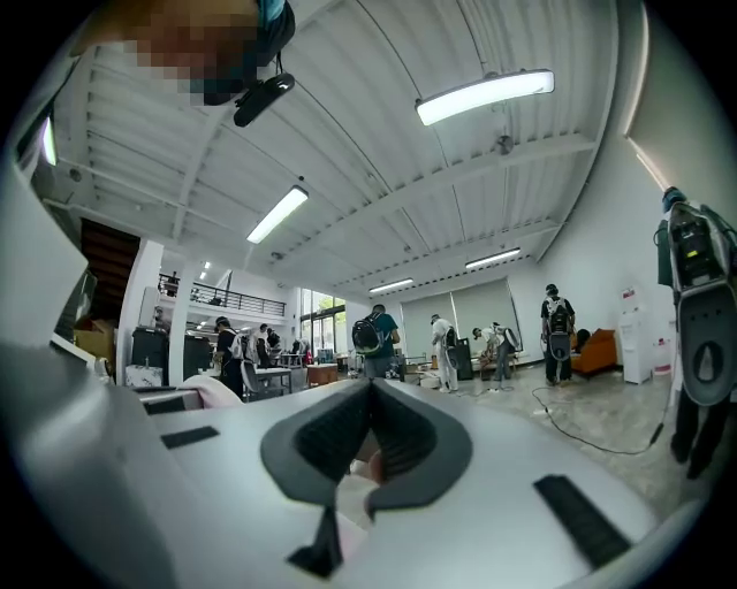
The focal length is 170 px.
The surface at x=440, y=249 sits 3.53 metres from the camera.
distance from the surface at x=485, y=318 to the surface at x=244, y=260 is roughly 6.03 metres
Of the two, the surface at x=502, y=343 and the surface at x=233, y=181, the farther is the surface at x=502, y=343.
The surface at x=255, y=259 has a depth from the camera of 3.14 metres.
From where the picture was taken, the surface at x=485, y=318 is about 4.40 metres away.
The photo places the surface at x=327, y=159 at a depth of 1.51 metres.
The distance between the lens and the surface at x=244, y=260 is 2.94 metres.
